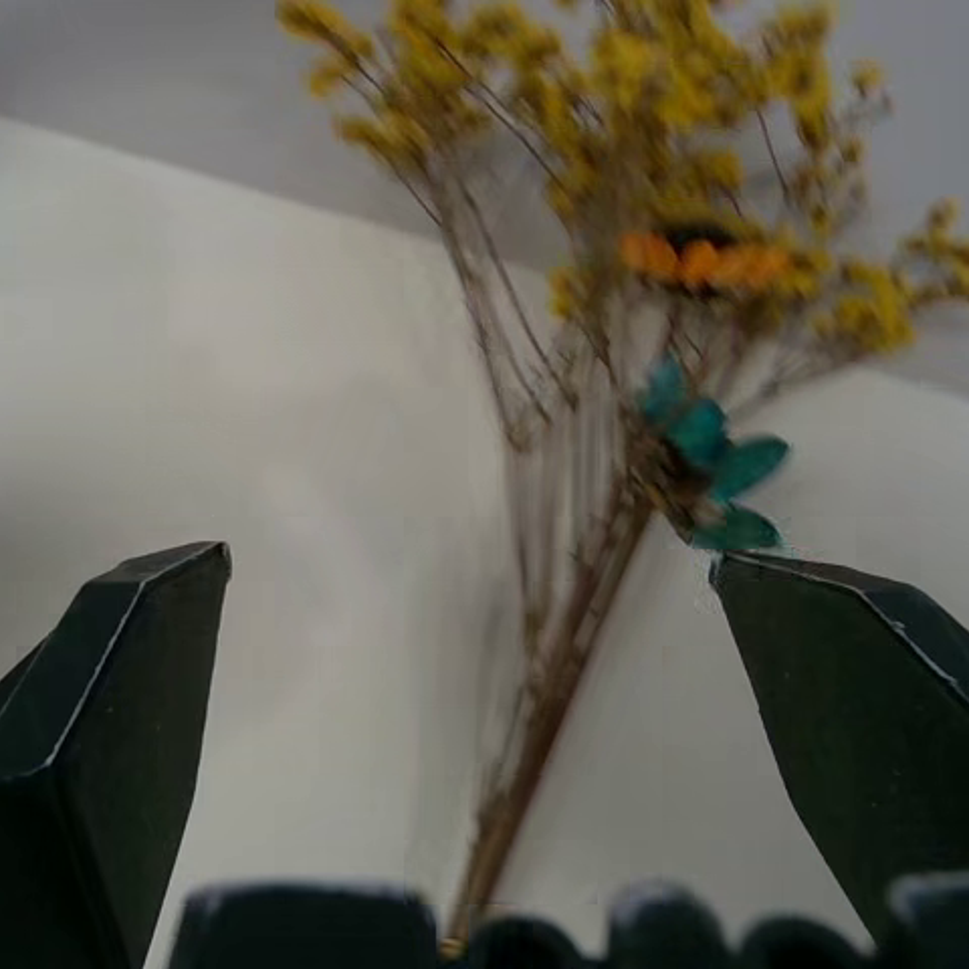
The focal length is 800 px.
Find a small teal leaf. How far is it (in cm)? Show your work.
Location: (741, 529)
Edges: (699, 527), (776, 527)
Size in pixels = 776 - 699 = 77 px
True size ≈ 1.8 cm
Depth = focal length × true size / size in pixels = 800 × 1.8 / 77 = 18.7 cm
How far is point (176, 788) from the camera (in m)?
0.080
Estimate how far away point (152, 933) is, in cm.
7.1
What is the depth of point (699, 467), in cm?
19.4
